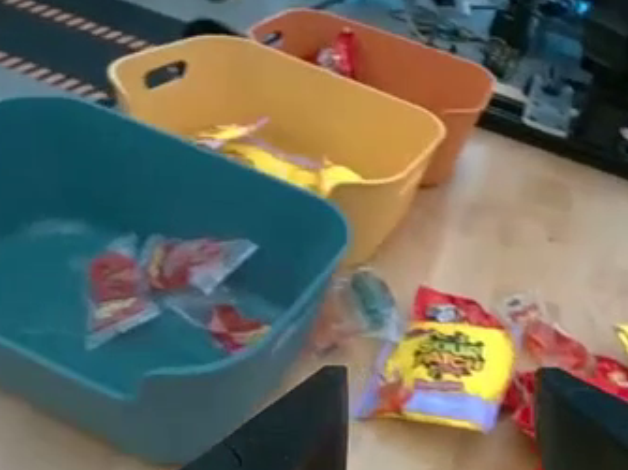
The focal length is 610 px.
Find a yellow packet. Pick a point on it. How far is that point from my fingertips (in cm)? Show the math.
Where the fingertips would meet: at (453, 393), depth: about 11.0 cm
Yellow packet: at (443, 373), depth: about 32.2 cm
Ahead = object depth - fingertip depth = 32.2 - 11.0 = 21.2 cm
Right of the fingertips: about 1.4 cm
Down from the fingertips: about 2.7 cm
Total distance = sqrt(ahead^2 + right^2 + down^2) = sqrt(21.2^2 + 1.4^2 + 2.7^2) = 21.4 cm
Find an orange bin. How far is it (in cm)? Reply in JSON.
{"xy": [432, 77], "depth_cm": 58.9}
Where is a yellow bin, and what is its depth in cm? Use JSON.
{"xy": [340, 122], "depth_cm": 46.6}
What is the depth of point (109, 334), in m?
0.30
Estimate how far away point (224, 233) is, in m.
0.34
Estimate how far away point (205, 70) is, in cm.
45.3
